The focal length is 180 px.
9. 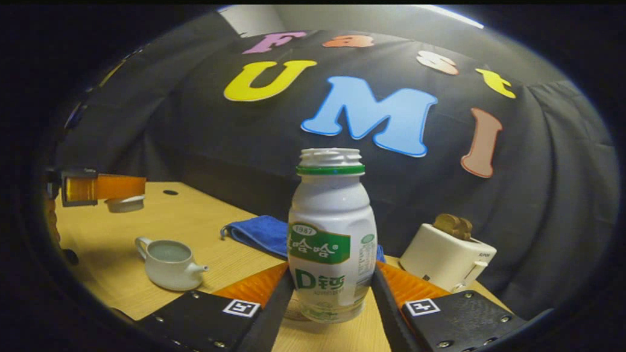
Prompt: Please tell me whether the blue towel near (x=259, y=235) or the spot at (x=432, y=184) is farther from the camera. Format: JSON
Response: {"estimate": "spot at (x=432, y=184)"}

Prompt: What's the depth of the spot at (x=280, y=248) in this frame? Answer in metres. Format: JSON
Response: {"estimate_m": 0.356}

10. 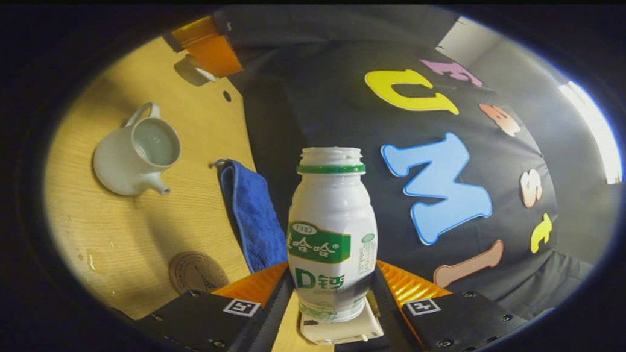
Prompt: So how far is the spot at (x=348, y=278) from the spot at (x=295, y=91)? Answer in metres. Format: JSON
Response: {"estimate_m": 0.626}

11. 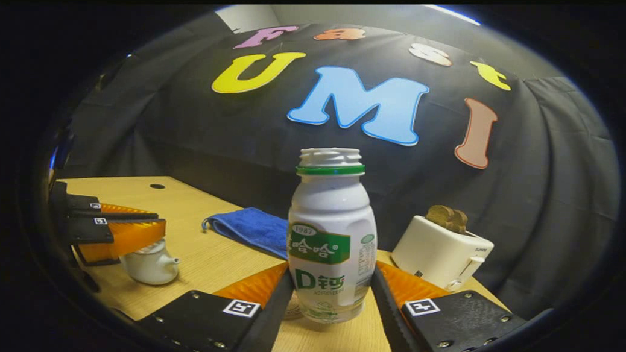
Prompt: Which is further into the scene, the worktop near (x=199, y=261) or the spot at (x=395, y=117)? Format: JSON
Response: {"estimate": "spot at (x=395, y=117)"}

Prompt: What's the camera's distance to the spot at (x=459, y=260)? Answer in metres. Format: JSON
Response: {"estimate_m": 0.219}

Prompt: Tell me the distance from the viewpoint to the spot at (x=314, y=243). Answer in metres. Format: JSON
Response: {"estimate_m": 0.095}

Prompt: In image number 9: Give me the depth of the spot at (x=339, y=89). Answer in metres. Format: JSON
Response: {"estimate_m": 0.497}

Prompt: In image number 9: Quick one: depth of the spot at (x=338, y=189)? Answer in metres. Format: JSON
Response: {"estimate_m": 0.098}

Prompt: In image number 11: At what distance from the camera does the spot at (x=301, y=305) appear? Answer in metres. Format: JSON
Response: {"estimate_m": 0.112}

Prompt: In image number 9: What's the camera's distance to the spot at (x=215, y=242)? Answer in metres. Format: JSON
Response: {"estimate_m": 0.315}

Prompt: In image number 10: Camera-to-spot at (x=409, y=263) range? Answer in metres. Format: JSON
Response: {"estimate_m": 0.411}

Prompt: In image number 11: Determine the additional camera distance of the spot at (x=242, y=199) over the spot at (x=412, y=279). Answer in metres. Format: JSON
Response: {"estimate_m": 0.462}

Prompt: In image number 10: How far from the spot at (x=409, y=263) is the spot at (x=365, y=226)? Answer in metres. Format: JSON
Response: {"estimate_m": 0.467}

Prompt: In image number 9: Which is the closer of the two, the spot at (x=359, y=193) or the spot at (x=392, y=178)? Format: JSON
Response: {"estimate": "spot at (x=359, y=193)"}

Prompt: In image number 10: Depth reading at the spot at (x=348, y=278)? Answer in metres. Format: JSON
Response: {"estimate_m": 0.096}

